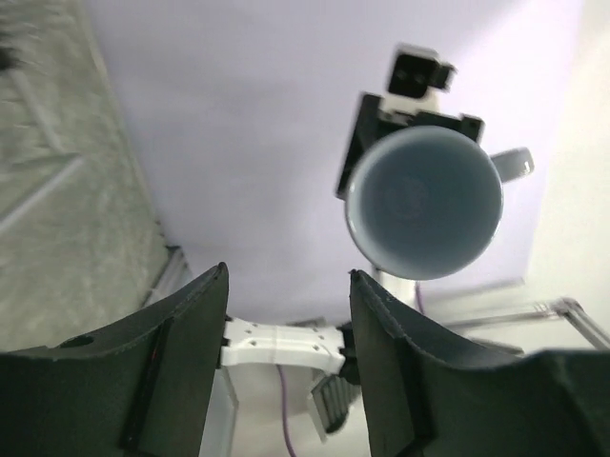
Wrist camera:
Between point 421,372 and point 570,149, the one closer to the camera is point 421,372.
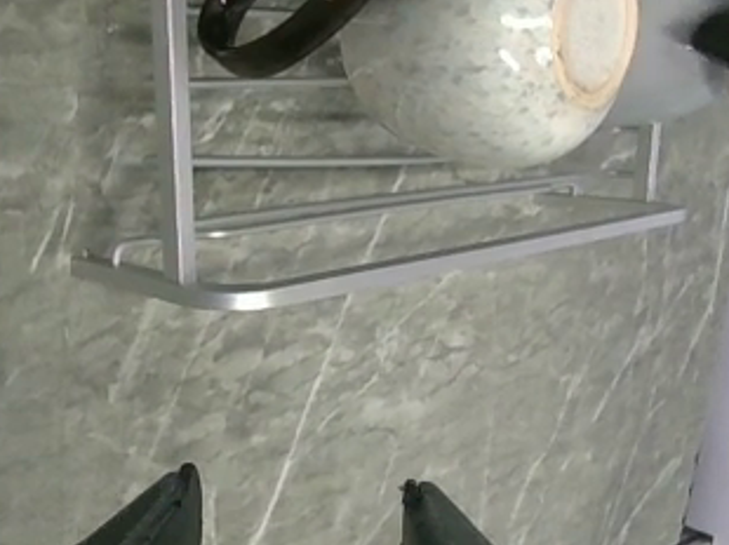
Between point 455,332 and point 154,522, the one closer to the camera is point 154,522.
